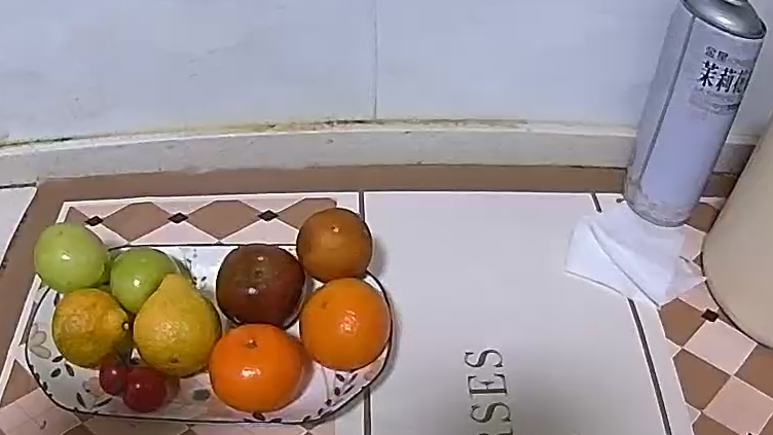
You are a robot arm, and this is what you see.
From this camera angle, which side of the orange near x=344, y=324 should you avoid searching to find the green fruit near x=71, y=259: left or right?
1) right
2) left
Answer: 1)
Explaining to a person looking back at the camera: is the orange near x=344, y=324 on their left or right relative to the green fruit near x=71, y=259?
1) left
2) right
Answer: 1)
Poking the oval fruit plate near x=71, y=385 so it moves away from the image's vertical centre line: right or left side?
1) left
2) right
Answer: 2)
